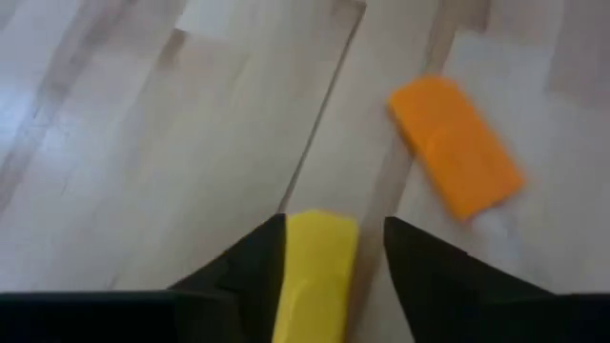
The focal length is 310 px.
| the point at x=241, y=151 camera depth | 145 mm. |
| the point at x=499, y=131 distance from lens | 138 mm. |
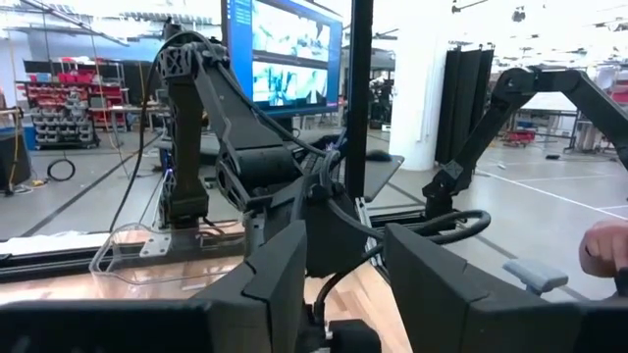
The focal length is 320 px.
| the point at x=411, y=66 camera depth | 3414 mm. |
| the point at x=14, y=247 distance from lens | 626 mm. |
